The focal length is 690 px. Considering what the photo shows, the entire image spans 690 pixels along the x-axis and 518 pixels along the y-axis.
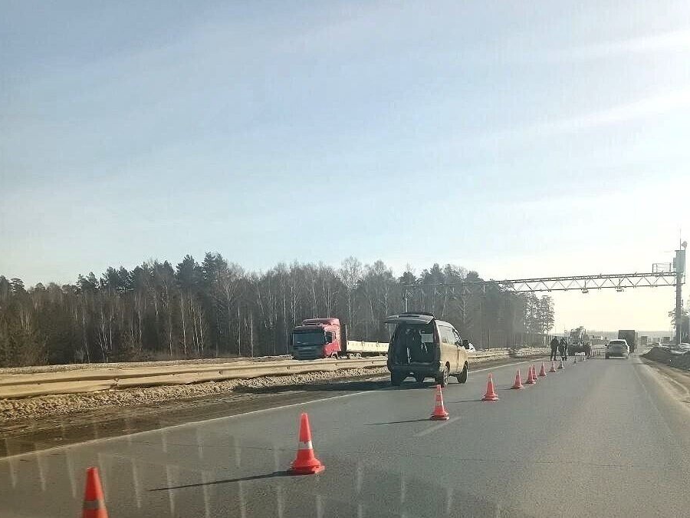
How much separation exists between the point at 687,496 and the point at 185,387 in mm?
16267

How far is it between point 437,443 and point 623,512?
4.30 meters

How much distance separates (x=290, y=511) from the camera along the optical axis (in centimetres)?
675

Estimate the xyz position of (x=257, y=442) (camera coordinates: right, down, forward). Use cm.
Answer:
(-142, 297, 1111)

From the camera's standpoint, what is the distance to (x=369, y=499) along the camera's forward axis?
7220 mm

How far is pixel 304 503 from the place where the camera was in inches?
278

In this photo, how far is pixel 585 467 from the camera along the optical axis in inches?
359

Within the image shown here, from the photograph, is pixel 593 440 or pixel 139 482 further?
pixel 593 440

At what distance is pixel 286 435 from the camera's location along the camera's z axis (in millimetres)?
11931

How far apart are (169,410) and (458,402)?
7.30 m

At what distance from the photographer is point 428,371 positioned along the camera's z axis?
22616 millimetres

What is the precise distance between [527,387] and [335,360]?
12038mm

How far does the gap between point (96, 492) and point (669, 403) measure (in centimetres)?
1758

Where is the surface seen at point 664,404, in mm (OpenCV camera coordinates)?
(8632, 3942, 18453)

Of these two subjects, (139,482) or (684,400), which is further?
(684,400)

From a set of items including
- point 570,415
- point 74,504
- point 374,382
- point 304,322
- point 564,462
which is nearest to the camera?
point 74,504

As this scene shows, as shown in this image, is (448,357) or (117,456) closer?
(117,456)

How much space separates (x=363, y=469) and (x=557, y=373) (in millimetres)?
28308

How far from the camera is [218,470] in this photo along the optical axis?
347 inches

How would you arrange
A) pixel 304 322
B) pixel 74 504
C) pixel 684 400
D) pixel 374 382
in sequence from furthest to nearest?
pixel 304 322 → pixel 374 382 → pixel 684 400 → pixel 74 504

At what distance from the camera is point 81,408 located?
1646 cm

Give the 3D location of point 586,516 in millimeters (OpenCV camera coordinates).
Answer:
(2347, 2501, 6631)

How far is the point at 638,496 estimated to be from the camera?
7529 mm
